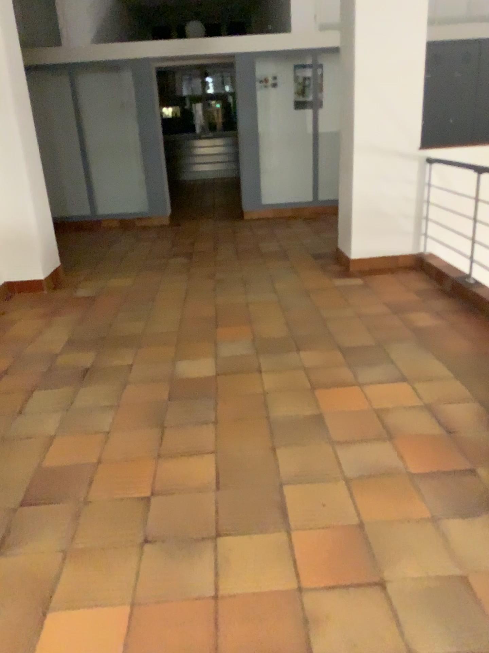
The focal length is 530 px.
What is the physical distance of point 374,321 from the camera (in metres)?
3.66

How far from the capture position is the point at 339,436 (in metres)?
2.38

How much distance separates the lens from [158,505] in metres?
2.01

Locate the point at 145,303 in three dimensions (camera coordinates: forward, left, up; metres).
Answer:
(4.27, 0.78, 0.13)

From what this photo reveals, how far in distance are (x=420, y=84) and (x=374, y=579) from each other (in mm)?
4082

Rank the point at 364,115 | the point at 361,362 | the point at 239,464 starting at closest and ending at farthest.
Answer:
the point at 239,464
the point at 361,362
the point at 364,115

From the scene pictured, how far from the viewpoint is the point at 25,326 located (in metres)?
3.96

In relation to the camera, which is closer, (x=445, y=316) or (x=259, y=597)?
(x=259, y=597)

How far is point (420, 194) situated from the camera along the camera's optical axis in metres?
4.73

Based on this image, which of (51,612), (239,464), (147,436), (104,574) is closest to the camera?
(51,612)

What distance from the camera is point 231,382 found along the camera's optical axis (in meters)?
2.93

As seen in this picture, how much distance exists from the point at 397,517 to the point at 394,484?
18 centimetres

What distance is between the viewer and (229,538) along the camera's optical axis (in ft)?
6.02

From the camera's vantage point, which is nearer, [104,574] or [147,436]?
[104,574]

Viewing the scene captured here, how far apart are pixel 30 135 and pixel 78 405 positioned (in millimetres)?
2919

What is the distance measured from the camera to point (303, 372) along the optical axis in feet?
9.83

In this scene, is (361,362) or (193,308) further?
(193,308)

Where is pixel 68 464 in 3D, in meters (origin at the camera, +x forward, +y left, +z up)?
(2.30, 0.75, -0.62)

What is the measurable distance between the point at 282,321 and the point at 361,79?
7.09 ft

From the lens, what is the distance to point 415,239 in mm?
4863

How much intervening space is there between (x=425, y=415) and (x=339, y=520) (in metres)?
0.83

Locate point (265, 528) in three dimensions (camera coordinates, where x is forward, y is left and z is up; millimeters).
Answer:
(1870, -75, -729)

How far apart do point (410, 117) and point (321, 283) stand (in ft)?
5.14
